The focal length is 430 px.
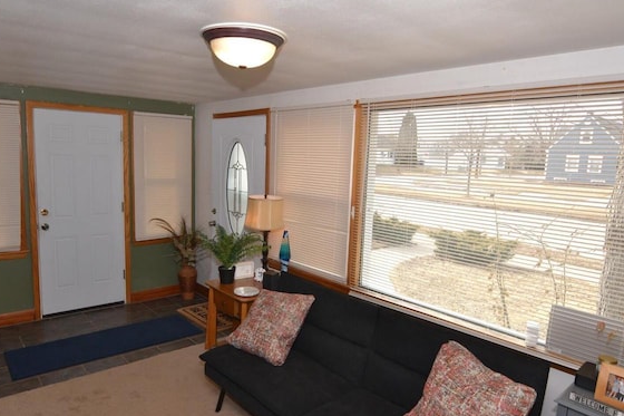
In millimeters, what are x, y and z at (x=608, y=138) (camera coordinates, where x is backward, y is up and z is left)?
(-2118, 339, -1458)

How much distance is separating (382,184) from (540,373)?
1602mm

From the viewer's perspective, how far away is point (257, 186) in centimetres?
429

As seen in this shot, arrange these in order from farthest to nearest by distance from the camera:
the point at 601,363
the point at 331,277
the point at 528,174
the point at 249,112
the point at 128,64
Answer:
the point at 249,112 > the point at 331,277 > the point at 128,64 > the point at 528,174 > the point at 601,363

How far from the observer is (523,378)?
6.52 ft

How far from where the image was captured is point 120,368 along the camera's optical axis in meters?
3.37

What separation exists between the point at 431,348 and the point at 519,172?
3.61ft

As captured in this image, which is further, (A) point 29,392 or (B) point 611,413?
(A) point 29,392

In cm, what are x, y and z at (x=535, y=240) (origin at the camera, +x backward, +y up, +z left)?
(-239, -18, -124)

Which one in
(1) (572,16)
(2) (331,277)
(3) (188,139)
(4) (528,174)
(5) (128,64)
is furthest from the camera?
(3) (188,139)

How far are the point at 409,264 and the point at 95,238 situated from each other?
3415mm

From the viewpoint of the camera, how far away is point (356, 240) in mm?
3325

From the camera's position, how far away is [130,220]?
477cm

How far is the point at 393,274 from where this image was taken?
3.12 m

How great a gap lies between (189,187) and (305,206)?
6.91 ft

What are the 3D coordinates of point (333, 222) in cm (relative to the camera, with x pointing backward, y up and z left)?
(-349, -12, -18)

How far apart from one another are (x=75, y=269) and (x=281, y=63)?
10.8 ft

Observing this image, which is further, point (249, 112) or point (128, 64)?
point (249, 112)

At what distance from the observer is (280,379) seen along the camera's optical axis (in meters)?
2.52

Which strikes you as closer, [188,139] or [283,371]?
[283,371]

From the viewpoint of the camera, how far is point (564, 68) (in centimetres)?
225

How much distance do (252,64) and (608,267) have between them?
2028 mm

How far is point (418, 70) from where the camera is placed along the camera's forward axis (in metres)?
2.81
